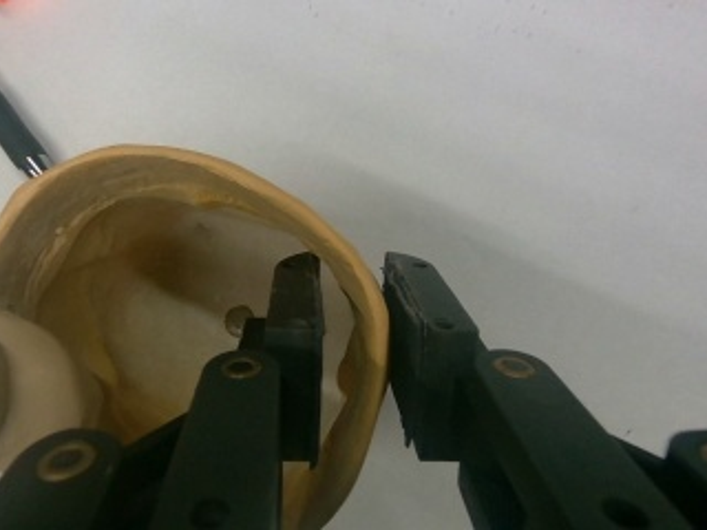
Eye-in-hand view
Please report the distance between the lens and the point at column 586, row 383. No need to be exact.
142 millimeters
Compare the depth of the point at column 239, row 369 and the point at column 610, row 182. Which is farther?
The point at column 610, row 182
What's the camera depth reading for the holder near column 175, row 290? No need to be exact.
137 millimeters
